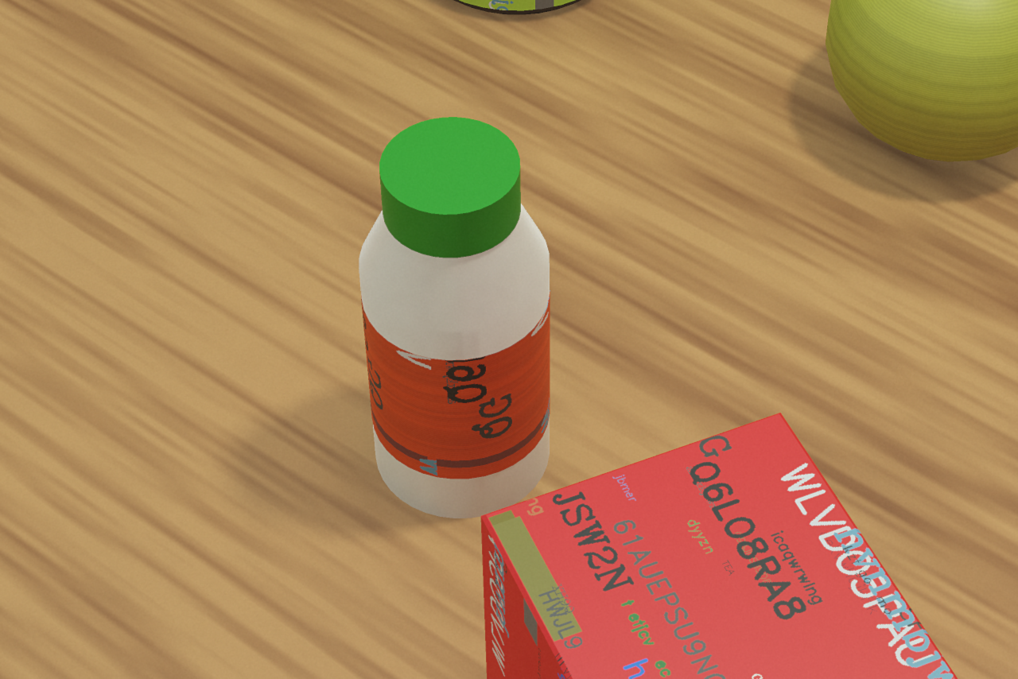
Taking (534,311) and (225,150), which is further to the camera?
(225,150)

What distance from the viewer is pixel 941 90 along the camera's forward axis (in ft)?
1.906

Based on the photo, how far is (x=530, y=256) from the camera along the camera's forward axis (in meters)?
0.498

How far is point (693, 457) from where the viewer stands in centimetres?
45.4

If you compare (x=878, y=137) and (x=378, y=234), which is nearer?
(x=378, y=234)

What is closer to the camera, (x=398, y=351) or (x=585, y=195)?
(x=398, y=351)

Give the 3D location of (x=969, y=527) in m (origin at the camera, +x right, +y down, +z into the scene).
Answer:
(0.108, 0.044, 0.538)

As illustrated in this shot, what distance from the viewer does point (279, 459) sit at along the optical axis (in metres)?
0.555

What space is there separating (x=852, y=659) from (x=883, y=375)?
0.160 metres

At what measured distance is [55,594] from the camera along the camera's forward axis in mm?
529

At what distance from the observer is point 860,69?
0.592 m

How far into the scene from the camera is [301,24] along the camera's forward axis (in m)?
0.664

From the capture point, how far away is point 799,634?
1.395 ft

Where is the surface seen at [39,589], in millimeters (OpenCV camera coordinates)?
(-109, 58, 530)

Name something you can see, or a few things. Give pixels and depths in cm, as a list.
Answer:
- bottle (456, 322): 49.2 cm

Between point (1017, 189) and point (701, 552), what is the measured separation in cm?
21.8
